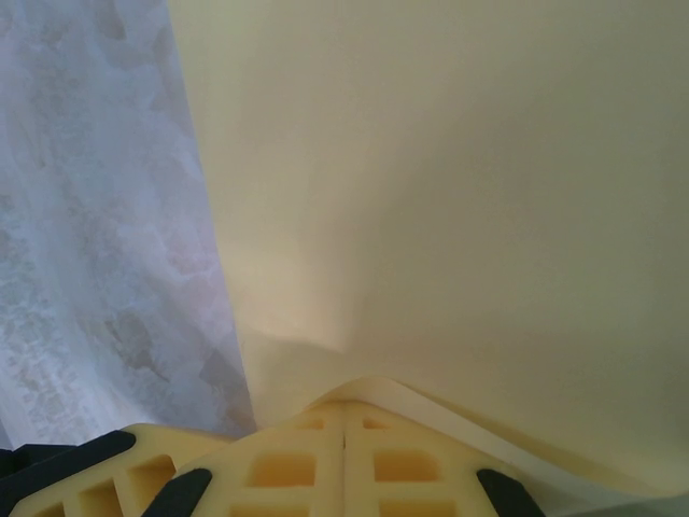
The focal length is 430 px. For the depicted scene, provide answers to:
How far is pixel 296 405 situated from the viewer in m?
0.10

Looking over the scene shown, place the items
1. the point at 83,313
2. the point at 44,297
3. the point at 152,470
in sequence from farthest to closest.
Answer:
1. the point at 44,297
2. the point at 83,313
3. the point at 152,470

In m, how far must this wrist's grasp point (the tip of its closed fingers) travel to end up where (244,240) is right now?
0.05

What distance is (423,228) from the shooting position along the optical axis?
0.216 feet

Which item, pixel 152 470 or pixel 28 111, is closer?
pixel 152 470

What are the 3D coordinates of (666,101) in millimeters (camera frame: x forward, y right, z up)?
(44, 34, 17)

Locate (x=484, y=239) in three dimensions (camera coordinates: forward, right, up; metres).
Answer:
(0.061, 0.020, 0.003)

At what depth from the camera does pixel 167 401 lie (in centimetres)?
15.7

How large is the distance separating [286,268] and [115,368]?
136 mm

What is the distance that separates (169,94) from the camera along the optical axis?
0.314 feet

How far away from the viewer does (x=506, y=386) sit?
65 millimetres

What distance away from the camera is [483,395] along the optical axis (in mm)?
68

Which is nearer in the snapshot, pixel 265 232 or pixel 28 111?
pixel 265 232

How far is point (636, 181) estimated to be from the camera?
47 mm

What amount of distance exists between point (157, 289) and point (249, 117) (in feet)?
0.24

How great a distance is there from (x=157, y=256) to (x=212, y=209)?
37mm

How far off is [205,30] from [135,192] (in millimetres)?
56

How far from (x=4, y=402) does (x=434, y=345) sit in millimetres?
557

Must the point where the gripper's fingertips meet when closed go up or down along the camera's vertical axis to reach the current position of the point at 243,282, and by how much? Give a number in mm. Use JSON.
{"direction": "up", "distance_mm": 31}

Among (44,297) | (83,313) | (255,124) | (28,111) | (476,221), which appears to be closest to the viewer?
(476,221)

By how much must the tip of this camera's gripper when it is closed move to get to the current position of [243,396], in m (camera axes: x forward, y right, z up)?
(0.026, -0.029, -0.003)

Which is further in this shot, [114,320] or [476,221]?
[114,320]

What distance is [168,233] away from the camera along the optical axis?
0.12m

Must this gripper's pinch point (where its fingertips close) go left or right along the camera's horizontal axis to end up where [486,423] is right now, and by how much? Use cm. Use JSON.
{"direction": "right", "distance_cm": 2.3}

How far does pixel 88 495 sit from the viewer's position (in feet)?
0.32

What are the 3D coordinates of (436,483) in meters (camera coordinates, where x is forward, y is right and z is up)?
(0.060, 0.013, -0.031)

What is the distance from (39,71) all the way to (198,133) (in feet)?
0.27
